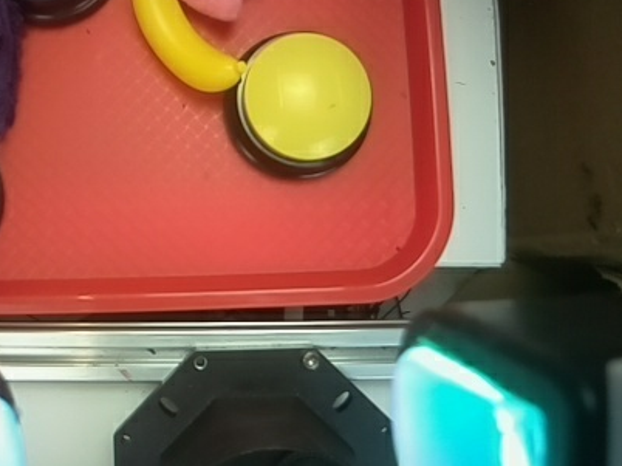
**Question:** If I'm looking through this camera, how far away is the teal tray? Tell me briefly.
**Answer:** I don't see any teal tray in this image.

**Question:** the depth at the yellow button? Tell me briefly.
**Answer:** Around 0.272 m.

**Question:** Say the depth of the point at column 299, row 370. Tell me briefly.
**Answer:** Around 0.279 m.

**Question:** Distance from camera to the point at column 127, row 291: does it exceed 0.6 m? Write 1 for yes and 0 for no.
**Answer:** 0

